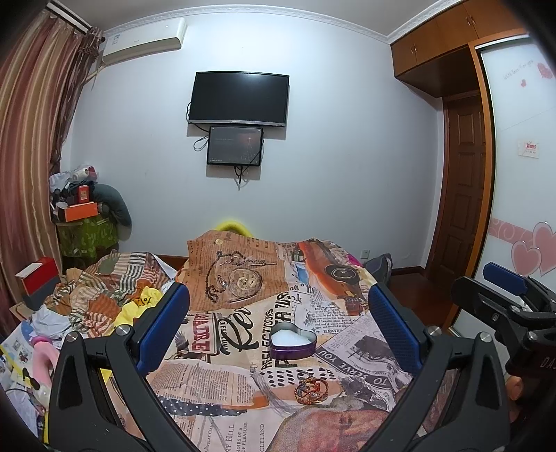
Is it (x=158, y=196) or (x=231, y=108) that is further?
(x=158, y=196)

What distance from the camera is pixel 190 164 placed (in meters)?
1.500

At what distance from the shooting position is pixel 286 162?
1.603m

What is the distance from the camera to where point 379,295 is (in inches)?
3.70

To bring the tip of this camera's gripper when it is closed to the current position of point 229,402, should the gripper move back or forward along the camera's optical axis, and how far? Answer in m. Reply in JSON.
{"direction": "forward", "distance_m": 0.111}

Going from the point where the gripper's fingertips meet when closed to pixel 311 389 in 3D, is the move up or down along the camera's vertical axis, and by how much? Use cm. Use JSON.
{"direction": "down", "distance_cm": 23.4}

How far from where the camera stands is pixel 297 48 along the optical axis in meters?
1.362

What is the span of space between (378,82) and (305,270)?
183.2 cm

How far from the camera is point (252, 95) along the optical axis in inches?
54.09

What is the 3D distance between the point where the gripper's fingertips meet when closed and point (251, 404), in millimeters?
276

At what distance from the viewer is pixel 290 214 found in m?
1.709

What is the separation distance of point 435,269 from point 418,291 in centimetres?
36.3

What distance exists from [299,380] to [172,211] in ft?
5.205

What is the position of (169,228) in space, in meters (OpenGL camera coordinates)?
(-0.896, -0.042, -1.589)

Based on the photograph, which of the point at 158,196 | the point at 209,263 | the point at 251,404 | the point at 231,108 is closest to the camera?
the point at 251,404

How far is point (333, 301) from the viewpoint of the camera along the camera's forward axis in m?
0.579

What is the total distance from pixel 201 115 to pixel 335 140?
1076 mm

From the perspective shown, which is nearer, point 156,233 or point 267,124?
point 267,124

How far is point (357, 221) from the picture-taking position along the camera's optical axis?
5.939 feet

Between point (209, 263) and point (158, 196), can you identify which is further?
point (158, 196)

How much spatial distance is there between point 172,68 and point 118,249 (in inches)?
65.35

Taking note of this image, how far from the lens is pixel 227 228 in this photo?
1.633m

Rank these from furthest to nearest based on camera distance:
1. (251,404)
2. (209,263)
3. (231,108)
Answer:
(231,108), (209,263), (251,404)

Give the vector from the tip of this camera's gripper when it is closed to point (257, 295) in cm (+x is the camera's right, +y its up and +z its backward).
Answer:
(-7.1, -20.8, -57.0)

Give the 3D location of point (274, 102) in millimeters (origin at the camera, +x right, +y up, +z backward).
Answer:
(-29, 907, -1411)

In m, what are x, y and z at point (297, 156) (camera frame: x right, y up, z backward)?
(0.148, 0.519, -1.603)

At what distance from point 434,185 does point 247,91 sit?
6.829 feet
